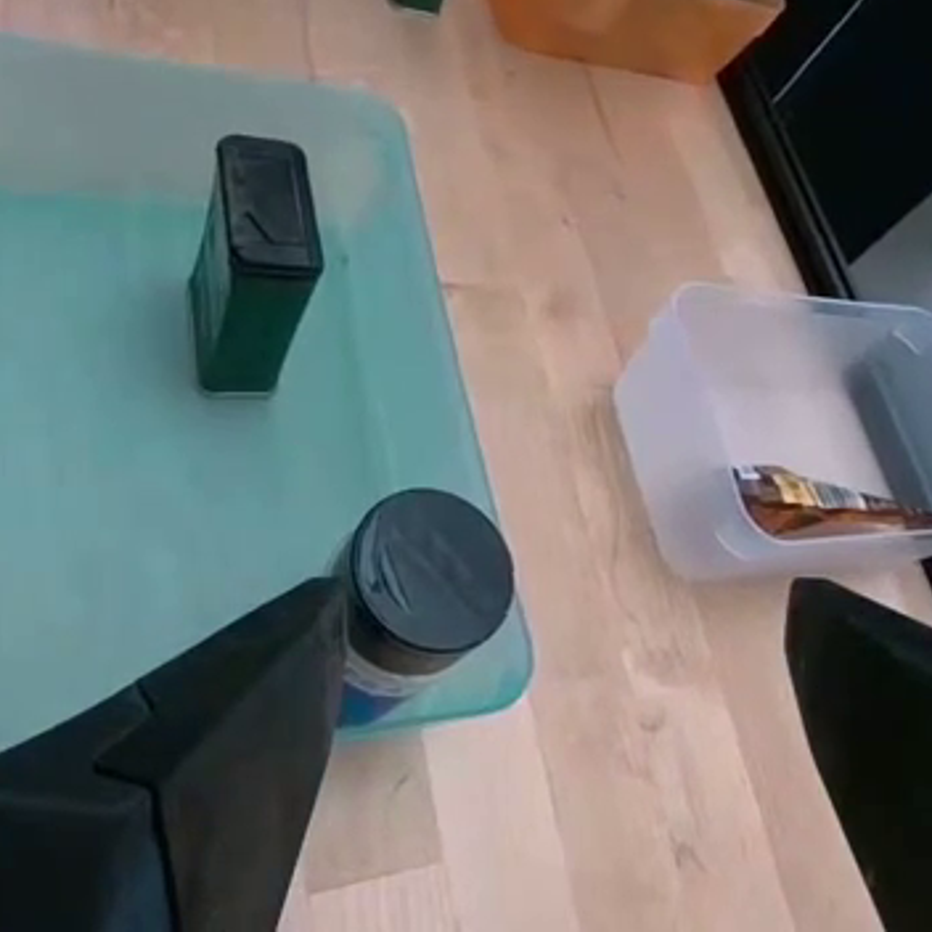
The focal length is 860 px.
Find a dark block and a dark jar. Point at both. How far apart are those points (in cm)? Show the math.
Dark block: pixel (255, 255), depth ≈ 27.5 cm
Dark jar: pixel (430, 589), depth ≈ 21.2 cm
Difference in the image plane ≈ 11.4 cm
Depth difference = 27.5 − 21.2 = 6.3 cm
Total distance = √(difference in the image plane² + depth difference²) = √(11.4² + 6.3²) = 13.0 cm
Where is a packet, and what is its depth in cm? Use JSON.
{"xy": [838, 504], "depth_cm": 37.2}
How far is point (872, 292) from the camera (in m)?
2.112
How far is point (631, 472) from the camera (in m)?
0.408
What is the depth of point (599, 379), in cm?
42.7
